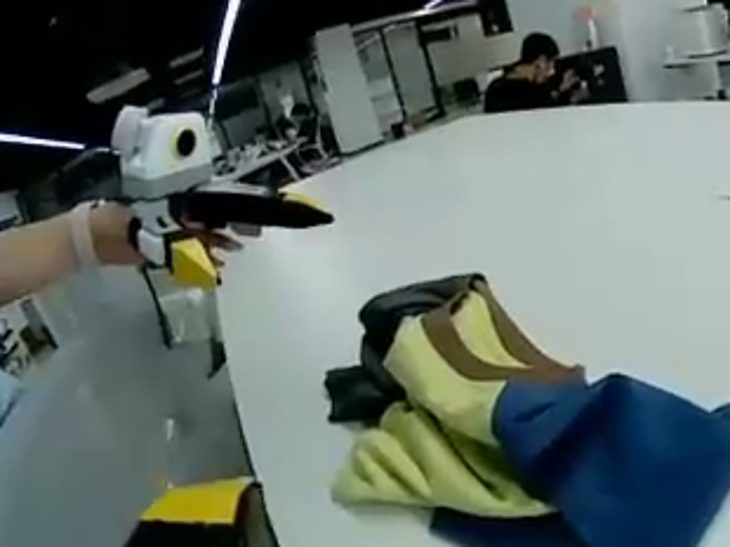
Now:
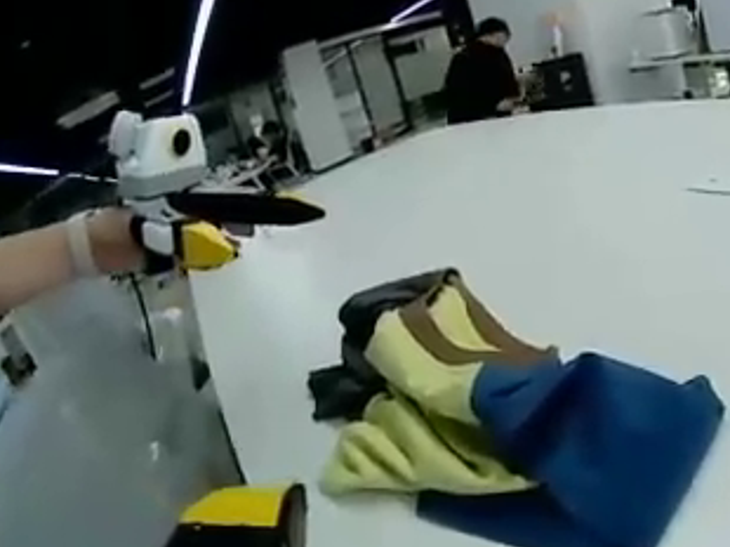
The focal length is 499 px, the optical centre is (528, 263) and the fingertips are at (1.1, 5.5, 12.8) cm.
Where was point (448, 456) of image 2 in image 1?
[466, 475]
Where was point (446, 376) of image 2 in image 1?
[468, 392]
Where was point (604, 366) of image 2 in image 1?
[631, 388]
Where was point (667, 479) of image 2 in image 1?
[689, 512]
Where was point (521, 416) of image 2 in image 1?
[543, 441]
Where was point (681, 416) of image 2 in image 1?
[708, 445]
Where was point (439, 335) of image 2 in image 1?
[462, 348]
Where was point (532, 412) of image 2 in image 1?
[554, 438]
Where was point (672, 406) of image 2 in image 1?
[699, 434]
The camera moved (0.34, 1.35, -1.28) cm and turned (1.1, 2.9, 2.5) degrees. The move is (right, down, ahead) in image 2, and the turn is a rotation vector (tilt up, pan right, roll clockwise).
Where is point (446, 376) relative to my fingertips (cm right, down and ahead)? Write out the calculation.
Same point in image 1: (468, 392)
Lens distortion: small
Without the rotation = (468, 392) rotated by (-1.1, -2.9, -2.5) degrees = (448, 406)
Parallax in y = 406 - 376 = 30 px
Pixels from centre = 406 - 263 = 143 px
Depth = (focal length * move down - pixels from centre * move ahead) / parallax = (499 * 1.35 - 143 * (-1.28)) / 30 = (673.65 - (-183.04)) / 30 = 856.69 / 30 = 28.6 cm
Right of the camera ~ -4.9 cm
Down from the camera ~ 6.6 cm
From the fingertips = (right, down, depth) - fingertips = (-4.9, 6.6, 28.6) - (1.1, 5.5, 12.8) = (-6.0, 1.1, 15.8) cm
Would the fingertips close on that exact spot? no
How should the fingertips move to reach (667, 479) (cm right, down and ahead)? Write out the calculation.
Same point in image 1: (689, 512)
Lens distortion: too large to triangulate
Depth ~ 22.4 cm
Right of the camera ~ 6.9 cm
Down from the camera ~ 10.7 cm
From the fingertips = (right, down, depth) - fingertips = (6.9, 10.7, 22.4) - (1.1, 5.5, 12.8) = (5.8, 5.2, 9.6) cm
Would the fingertips close on that exact spot? no
